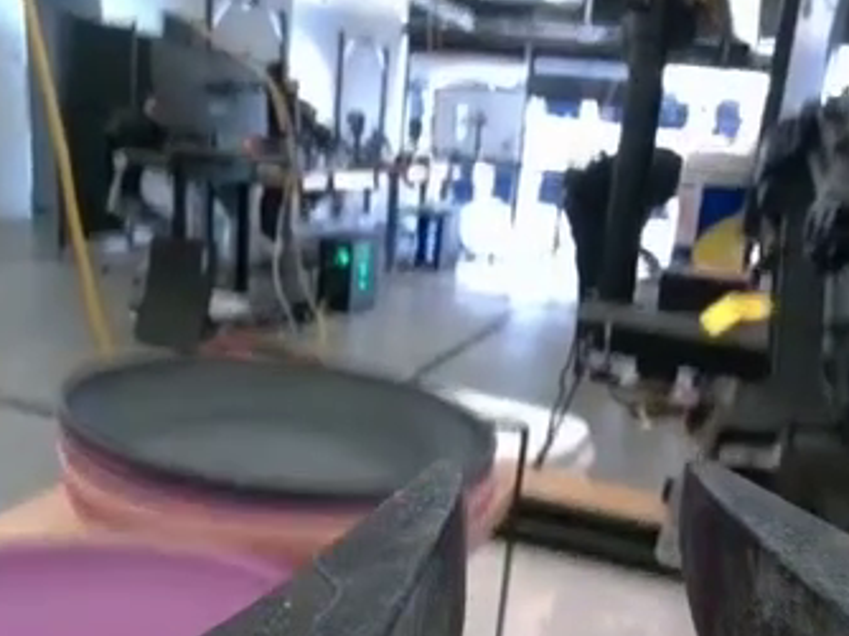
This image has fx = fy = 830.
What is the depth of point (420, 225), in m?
5.156
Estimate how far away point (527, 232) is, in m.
5.181
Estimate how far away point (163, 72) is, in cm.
371.1
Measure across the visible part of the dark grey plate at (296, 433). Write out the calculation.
True span ≈ 18.9 cm
Opposite edges: (63, 406), (495, 454)
Apparent span = sqrt((495 - 63)^2 + (454 - 406)^2) = 435 px
